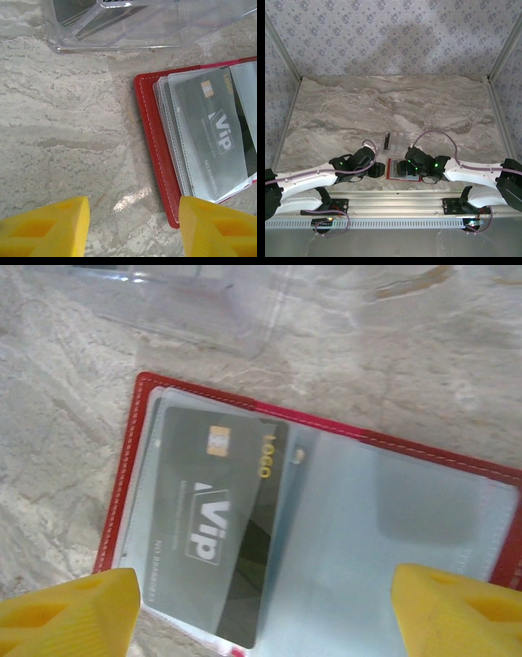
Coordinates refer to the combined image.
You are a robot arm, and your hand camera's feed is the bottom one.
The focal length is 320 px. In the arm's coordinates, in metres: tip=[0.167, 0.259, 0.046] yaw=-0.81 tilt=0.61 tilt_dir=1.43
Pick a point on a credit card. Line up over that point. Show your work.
Credit card: at (221, 526)
Going straight down, the gripper lands at: (293, 559)
Offset right in the picture: about -0.028 m
Offset up in the picture: about 0.011 m
Picture right, in the arm's axes = (cos(yaw), sin(yaw)) = (cos(-0.81), sin(-0.81)) = (0.689, -0.724)
Picture up, in the arm's axes = (-sin(yaw), cos(yaw)) = (0.724, 0.689)
Move = offset right * picture right + offset up * picture up = -0.028 * (0.689, -0.724) + 0.011 * (0.724, 0.689) = (-0.011, 0.028) m
New position = tip + move = (0.167, 0.259) + (-0.011, 0.028) = (0.156, 0.287) m
Distance to move = sqrt((-0.011)^2 + 0.028^2) = 0.030 m
Lined up to begin with (within 0.02 m)? 0.030 >= 0.02, so no
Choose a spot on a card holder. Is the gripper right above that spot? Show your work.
Card holder: at (367, 575)
Going straight down, the gripper lands at: (293, 559)
Offset right in the picture: about 0.026 m
Offset up in the picture: about -0.004 m
Picture right, in the arm's axes = (cos(yaw), sin(yaw)) = (cos(-0.81), sin(-0.81)) = (0.689, -0.724)
Picture up, in the arm's axes = (-sin(yaw), cos(yaw)) = (0.724, 0.689)
Move = offset right * picture right + offset up * picture up = 0.026 * (0.689, -0.724) + (-0.004) * (0.724, 0.689) = (0.015, -0.022) m
New position = tip + move = (0.167, 0.259) + (0.015, -0.022) = (0.182, 0.237) m
Distance to move = sqrt(0.015^2 + (-0.022)^2) = 0.027 m
Lined up (within 0.02 m)? 0.027 >= 0.02, so no
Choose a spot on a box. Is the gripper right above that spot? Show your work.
Box: at (188, 307)
Going straight down, the gripper lands at: (293, 559)
Offset right in the picture: about -0.046 m
Offset up in the picture: about 0.106 m
Picture right, in the arm's axes = (cos(yaw), sin(yaw)) = (cos(-0.81), sin(-0.81)) = (0.689, -0.724)
Picture up, in the arm's axes = (-sin(yaw), cos(yaw)) = (0.724, 0.689)
Move = offset right * picture right + offset up * picture up = -0.046 * (0.689, -0.724) + 0.106 * (0.724, 0.689) = (0.045, 0.106) m
New position = tip + move = (0.167, 0.259) + (0.045, 0.106) = (0.212, 0.365) m
Distance to move = sqrt(0.045^2 + 0.106^2) = 0.115 m
Lined up (within 0.02 m)? 0.115 >= 0.02, so no
